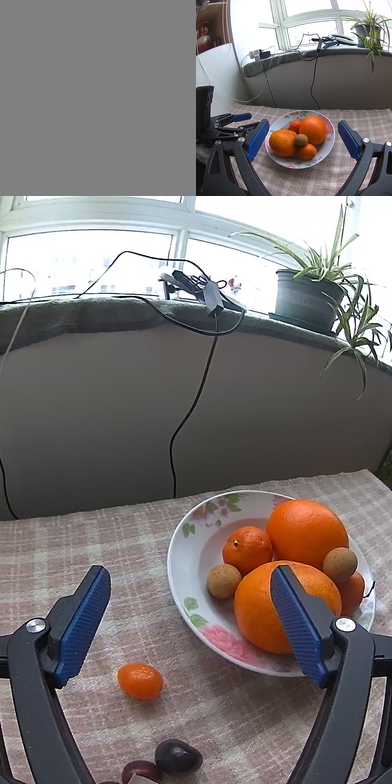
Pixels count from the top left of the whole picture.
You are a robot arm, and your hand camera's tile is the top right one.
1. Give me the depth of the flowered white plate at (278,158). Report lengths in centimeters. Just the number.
17.6
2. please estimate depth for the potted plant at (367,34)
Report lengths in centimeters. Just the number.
17.0
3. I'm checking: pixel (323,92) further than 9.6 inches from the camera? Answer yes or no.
Yes.
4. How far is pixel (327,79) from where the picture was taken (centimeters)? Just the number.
37.4
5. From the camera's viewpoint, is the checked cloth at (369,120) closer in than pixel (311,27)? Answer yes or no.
Yes.
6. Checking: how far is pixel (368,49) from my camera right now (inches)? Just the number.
9.4
